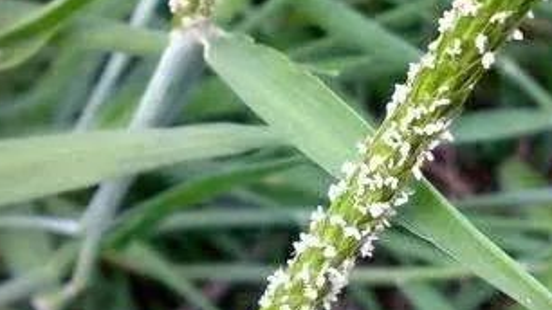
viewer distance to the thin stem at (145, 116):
0.177 m
